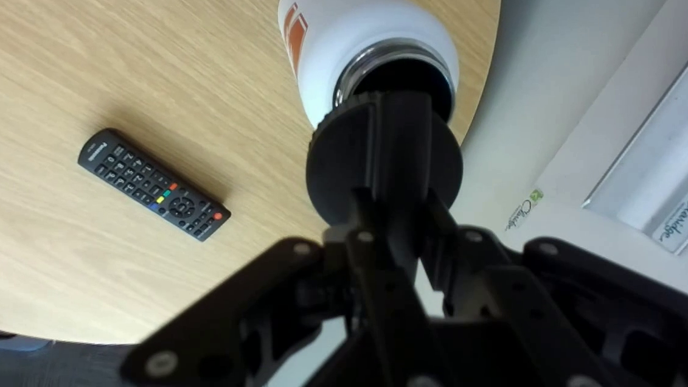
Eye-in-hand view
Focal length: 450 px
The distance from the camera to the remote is 43 cm.
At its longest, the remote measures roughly 16 cm.
